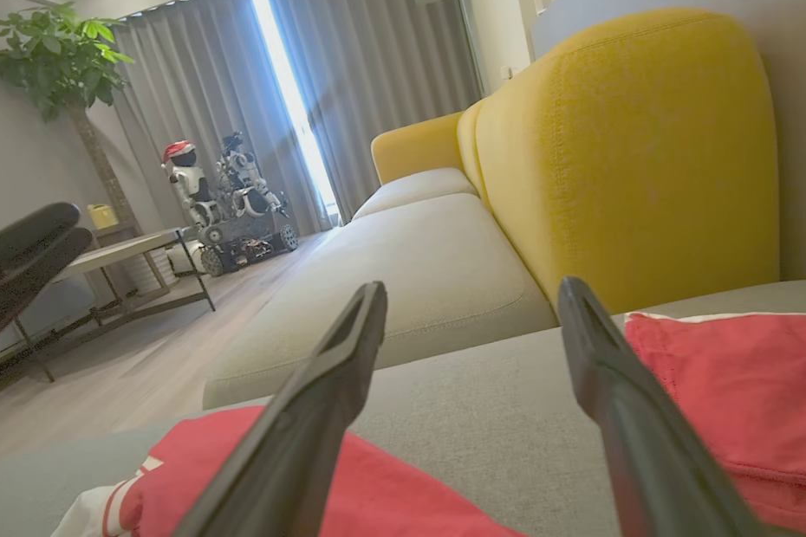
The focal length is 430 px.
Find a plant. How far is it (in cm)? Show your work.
Pixel: (54, 55)
Edges: (32, 103), (79, 16)
Span in pixels = sqrt((79 - 32)**2 + (103 - 16)**2) = 99 px
True span ~ 65.2 cm
Depth = focal length * true span / span in pixels = 430 * 65.2 / 99 = 283.2 cm
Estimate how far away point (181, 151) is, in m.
3.36
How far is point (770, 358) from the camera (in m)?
0.26
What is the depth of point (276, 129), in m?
3.63
